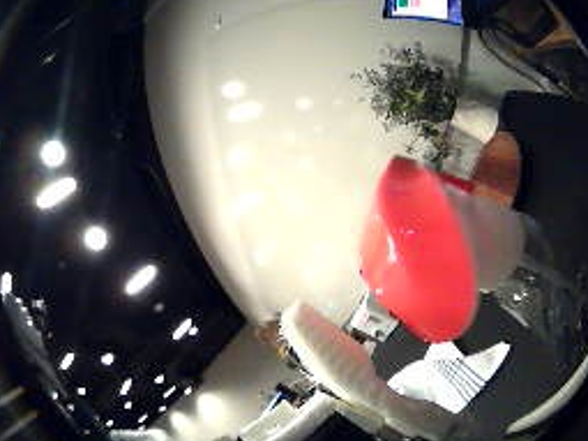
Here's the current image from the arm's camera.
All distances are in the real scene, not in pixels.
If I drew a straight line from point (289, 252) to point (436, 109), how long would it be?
1261 mm
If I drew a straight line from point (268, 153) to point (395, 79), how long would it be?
746 mm
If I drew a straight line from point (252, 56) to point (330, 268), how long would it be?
1355 mm
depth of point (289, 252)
1374 mm
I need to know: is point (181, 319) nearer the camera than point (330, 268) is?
no
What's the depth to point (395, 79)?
319 mm
